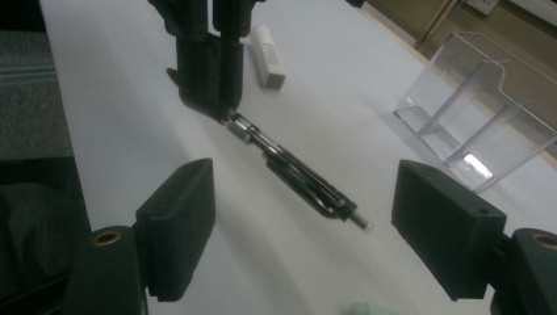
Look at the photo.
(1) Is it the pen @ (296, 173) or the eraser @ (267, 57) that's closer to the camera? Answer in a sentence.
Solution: Of the pen @ (296, 173) and the eraser @ (267, 57), nearest the camera position is the pen.
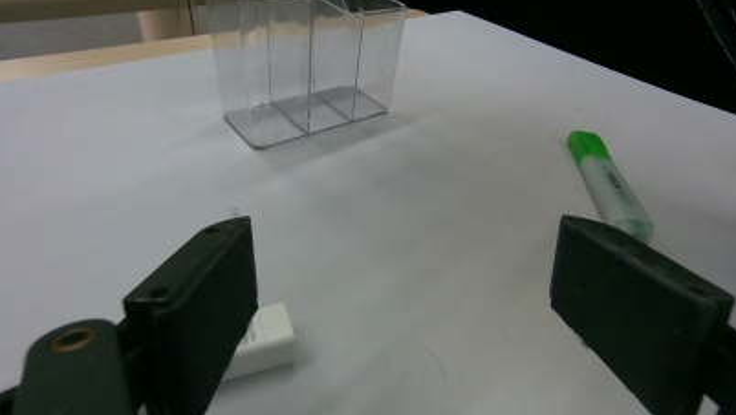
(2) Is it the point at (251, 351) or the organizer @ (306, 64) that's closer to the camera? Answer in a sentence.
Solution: Of the point at (251, 351) and the organizer @ (306, 64), nearest the camera position is the point at (251, 351).
